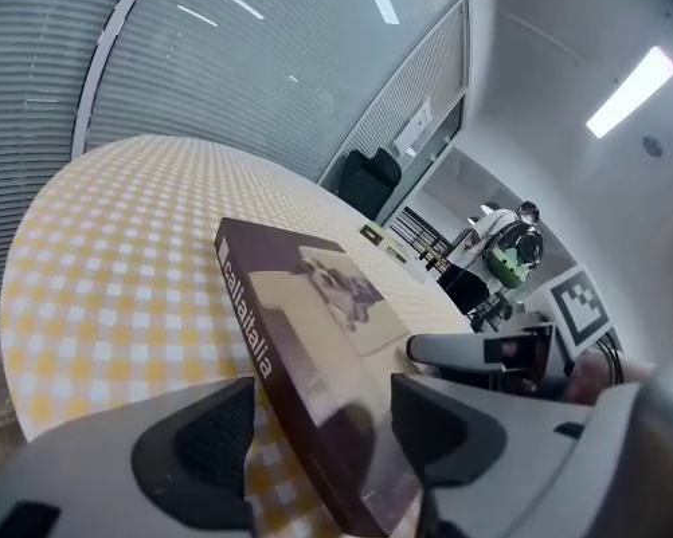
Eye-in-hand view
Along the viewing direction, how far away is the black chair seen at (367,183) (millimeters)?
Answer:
~1300 mm
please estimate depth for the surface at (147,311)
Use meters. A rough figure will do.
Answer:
~0.09 m
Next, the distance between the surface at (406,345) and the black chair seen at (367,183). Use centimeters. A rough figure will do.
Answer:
~131 cm
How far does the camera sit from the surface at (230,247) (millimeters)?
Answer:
~145 mm
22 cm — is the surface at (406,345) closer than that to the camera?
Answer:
yes
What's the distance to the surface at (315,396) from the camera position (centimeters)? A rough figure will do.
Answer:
~9 cm
